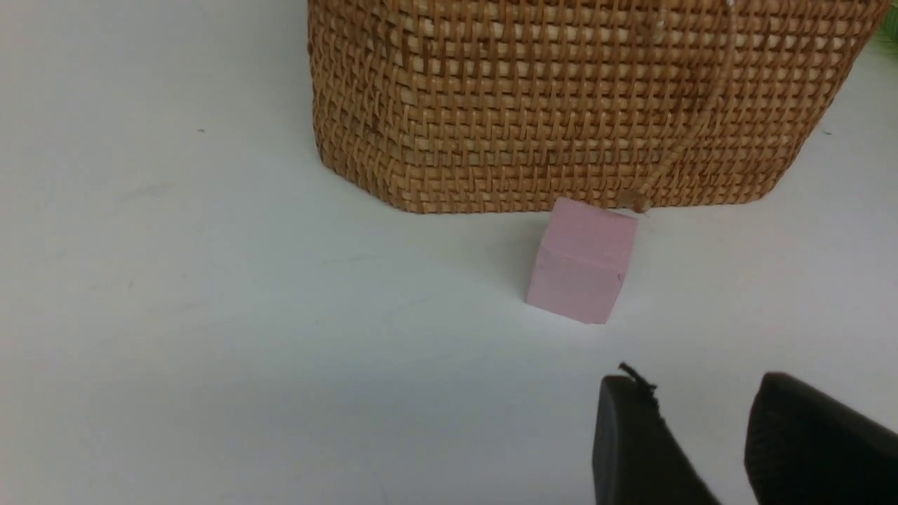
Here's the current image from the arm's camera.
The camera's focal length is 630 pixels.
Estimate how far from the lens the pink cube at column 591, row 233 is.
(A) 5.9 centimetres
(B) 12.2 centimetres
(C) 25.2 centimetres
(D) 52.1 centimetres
C
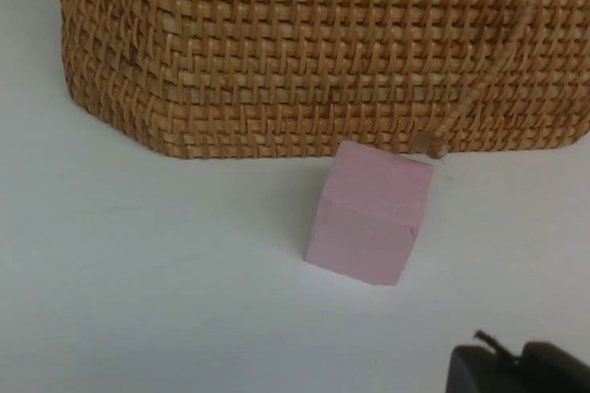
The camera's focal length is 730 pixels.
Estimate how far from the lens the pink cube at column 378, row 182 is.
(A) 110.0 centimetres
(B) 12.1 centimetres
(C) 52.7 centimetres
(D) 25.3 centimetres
D
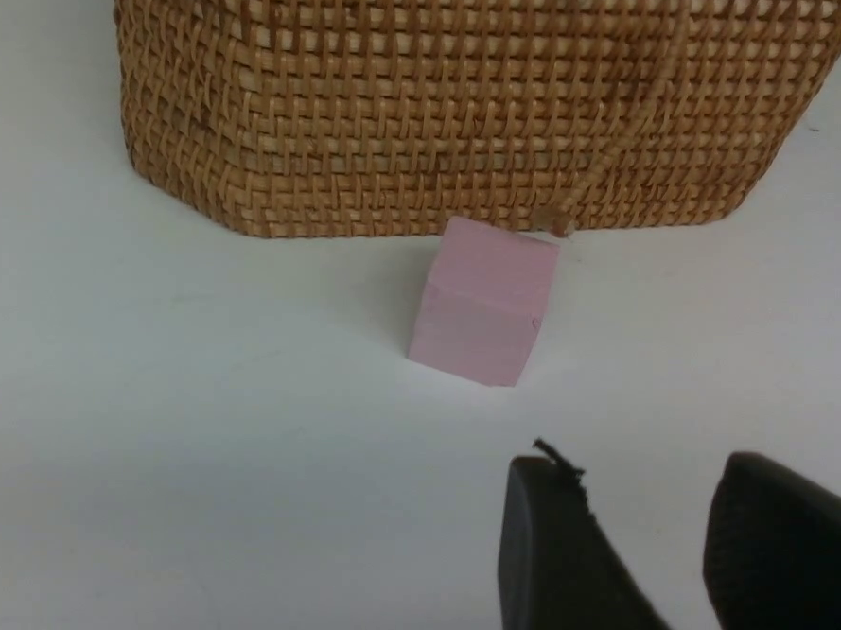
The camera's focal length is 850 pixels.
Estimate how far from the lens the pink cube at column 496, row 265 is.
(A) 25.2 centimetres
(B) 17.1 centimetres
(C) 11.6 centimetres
A
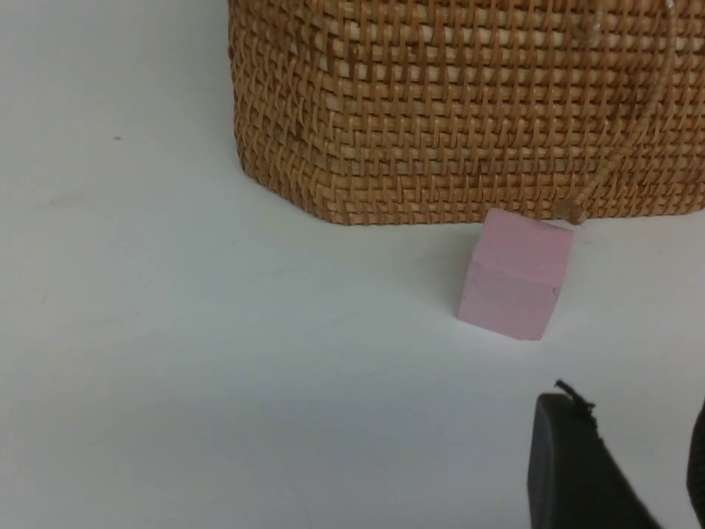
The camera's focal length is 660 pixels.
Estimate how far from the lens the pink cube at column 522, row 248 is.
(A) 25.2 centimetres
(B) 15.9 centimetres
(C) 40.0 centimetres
A
